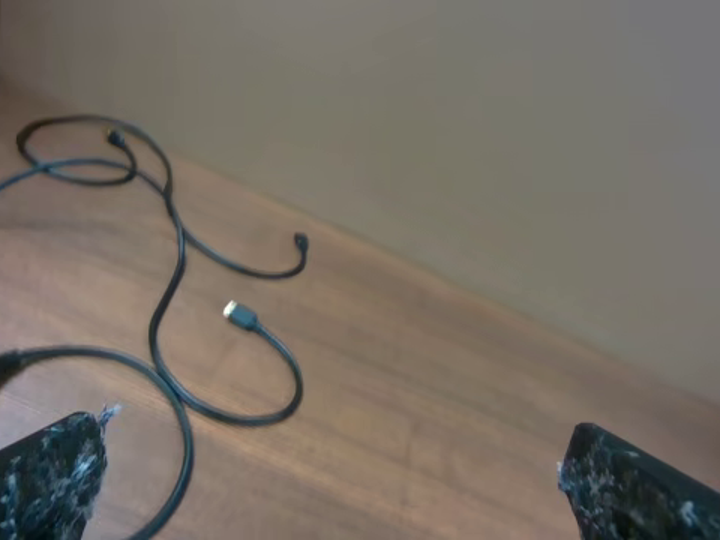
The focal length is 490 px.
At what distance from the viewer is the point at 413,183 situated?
61.3 centimetres

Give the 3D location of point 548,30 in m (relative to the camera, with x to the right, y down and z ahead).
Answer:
(0.197, -0.251, 0.516)

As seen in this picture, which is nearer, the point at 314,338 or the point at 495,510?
the point at 495,510

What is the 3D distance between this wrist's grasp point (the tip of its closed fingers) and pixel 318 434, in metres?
0.277

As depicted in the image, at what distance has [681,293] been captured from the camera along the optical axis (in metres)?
0.624

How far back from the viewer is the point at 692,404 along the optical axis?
2.207ft

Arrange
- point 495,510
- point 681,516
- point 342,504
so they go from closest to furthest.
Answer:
point 681,516 < point 342,504 < point 495,510

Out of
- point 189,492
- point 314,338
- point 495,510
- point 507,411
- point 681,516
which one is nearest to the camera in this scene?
point 681,516

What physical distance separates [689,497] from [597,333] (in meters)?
0.664

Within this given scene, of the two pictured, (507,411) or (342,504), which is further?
(507,411)

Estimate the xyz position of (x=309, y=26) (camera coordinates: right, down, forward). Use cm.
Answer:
(-5.7, -27.6, 54.8)

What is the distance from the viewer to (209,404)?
33.6 centimetres

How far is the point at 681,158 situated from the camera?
0.553 meters

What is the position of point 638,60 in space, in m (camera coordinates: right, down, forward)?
(0.291, -0.219, 0.517)

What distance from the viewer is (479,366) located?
52.5 centimetres

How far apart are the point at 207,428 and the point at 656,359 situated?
2.017ft

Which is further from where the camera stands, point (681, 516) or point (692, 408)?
point (692, 408)

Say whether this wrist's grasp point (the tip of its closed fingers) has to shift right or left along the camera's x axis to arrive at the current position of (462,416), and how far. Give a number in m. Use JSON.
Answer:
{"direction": "right", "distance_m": 0.097}

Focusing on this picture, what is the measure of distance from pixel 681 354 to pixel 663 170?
10.37 inches

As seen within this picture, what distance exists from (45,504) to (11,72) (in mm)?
746

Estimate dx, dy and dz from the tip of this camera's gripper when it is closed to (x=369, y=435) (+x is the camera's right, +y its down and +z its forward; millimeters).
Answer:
(12, 94, 282)

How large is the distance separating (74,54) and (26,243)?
343 mm

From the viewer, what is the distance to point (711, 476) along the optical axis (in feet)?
1.778

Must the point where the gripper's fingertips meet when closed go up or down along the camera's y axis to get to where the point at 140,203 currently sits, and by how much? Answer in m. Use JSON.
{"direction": "up", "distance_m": 0.104}

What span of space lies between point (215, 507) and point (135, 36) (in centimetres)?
55.2

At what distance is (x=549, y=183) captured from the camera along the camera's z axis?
23.15 inches

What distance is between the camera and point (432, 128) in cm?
57.9
